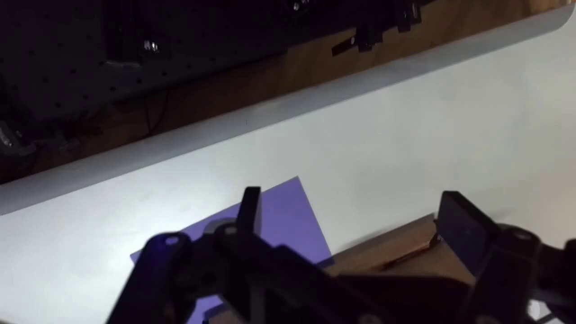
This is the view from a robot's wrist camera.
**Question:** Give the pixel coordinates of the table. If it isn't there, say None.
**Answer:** [382, 135]

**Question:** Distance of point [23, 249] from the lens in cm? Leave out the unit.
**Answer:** 41.7

